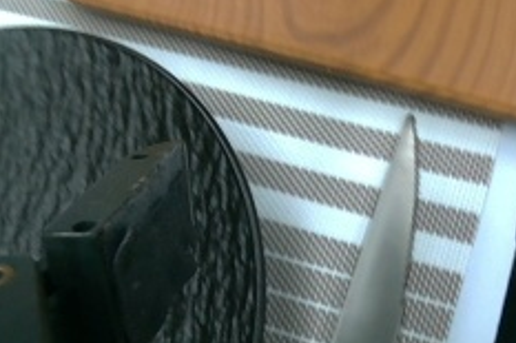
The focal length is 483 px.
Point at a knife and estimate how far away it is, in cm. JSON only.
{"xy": [375, 290], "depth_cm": 17.3}
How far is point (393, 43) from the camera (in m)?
0.191
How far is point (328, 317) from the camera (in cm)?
17.6
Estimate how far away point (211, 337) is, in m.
0.162
